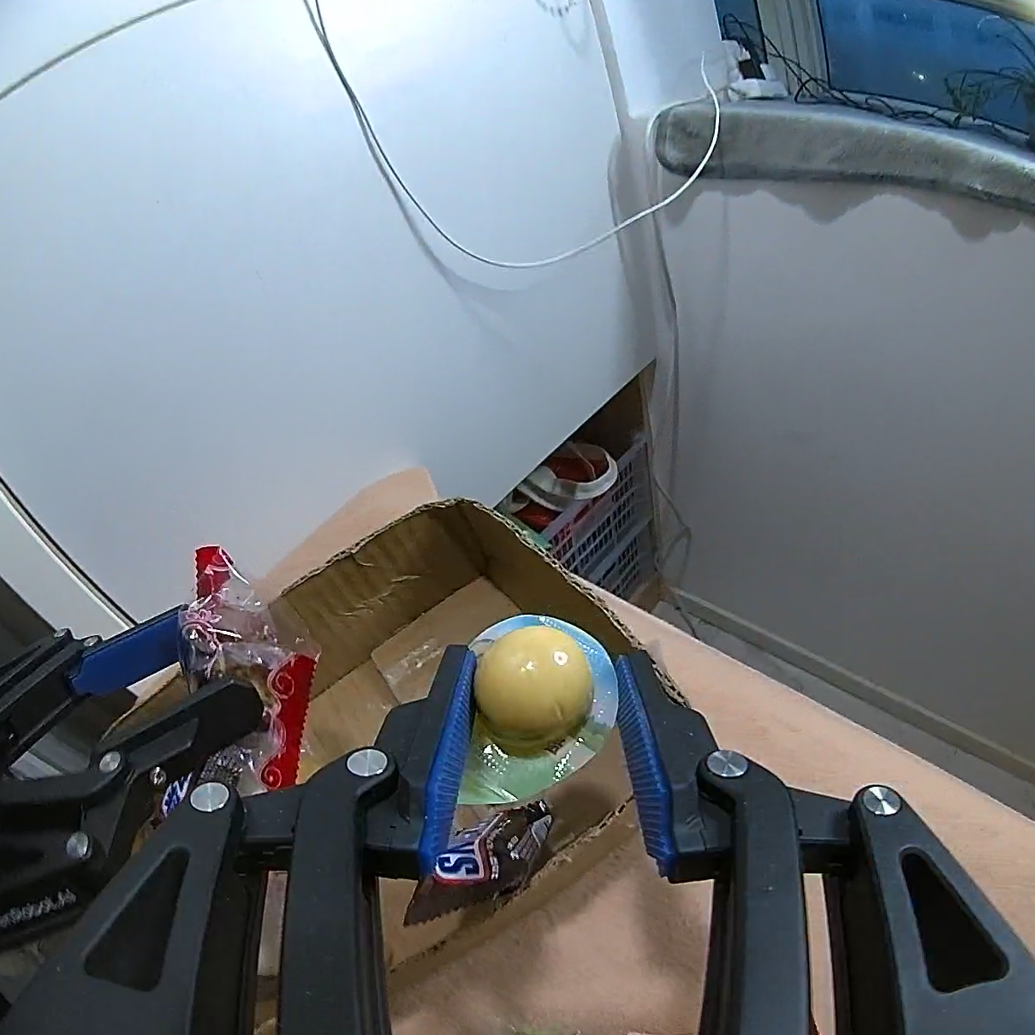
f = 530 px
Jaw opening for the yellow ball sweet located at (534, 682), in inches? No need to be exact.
1 inch
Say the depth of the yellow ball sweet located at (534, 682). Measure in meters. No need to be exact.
0.11 meters
